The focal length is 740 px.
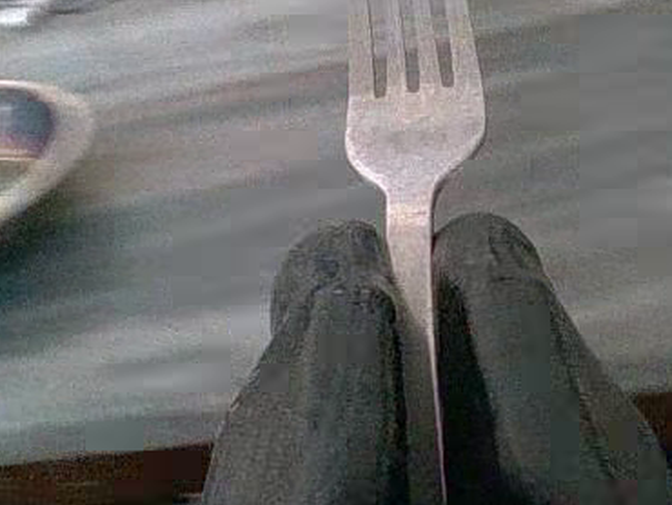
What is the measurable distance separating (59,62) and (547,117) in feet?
0.87

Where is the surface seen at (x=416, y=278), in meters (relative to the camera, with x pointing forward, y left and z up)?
(0.096, -0.010, -0.003)

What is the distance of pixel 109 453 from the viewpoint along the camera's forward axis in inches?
7.85

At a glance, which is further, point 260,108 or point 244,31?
point 244,31

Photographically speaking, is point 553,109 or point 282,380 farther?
point 553,109

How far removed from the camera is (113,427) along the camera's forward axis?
7.72 inches

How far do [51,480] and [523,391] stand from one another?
0.574 feet

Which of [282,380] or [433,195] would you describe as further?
[433,195]

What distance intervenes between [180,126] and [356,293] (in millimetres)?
254

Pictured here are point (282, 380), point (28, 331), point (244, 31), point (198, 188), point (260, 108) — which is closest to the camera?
point (282, 380)

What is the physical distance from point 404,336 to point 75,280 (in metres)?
0.17

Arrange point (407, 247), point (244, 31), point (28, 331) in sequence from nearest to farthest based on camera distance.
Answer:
point (407, 247) → point (28, 331) → point (244, 31)

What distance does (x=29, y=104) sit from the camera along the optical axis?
287mm

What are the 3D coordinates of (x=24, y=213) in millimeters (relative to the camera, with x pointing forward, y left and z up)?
(238, 100, 13)

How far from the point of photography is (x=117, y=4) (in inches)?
18.30

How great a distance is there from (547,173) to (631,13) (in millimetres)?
149

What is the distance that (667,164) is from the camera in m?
0.24

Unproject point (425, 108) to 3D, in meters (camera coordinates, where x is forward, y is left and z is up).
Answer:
(0.116, -0.014, 0.023)

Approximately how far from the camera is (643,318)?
193mm

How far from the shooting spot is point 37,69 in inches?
15.42

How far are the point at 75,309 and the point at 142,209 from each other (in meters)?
0.05

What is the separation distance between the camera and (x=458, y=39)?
4.92 inches

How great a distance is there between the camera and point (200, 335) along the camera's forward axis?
210mm
